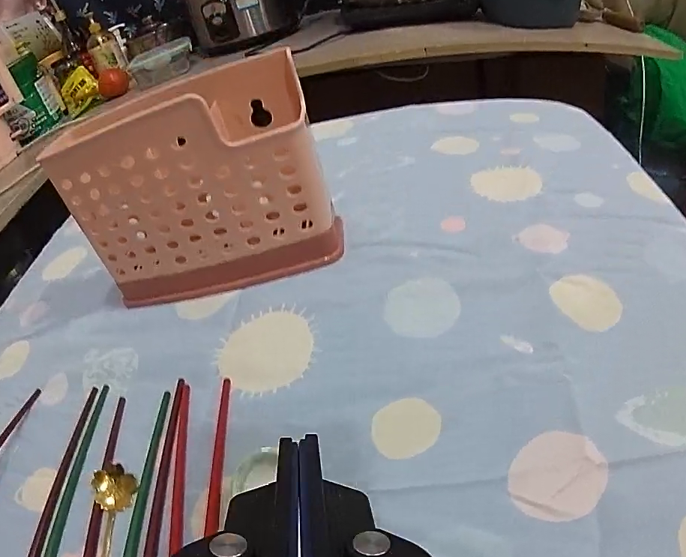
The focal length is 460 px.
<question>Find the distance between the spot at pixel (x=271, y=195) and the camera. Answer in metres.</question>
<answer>0.30 m</answer>
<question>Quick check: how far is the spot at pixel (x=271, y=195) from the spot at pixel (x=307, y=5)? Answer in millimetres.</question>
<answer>1126 mm</answer>
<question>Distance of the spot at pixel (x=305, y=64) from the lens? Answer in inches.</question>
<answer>28 in</answer>
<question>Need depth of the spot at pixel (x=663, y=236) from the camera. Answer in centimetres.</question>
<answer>29 cm</answer>
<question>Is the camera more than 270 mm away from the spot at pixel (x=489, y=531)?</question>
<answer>no</answer>
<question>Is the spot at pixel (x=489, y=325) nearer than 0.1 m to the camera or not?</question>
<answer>no</answer>
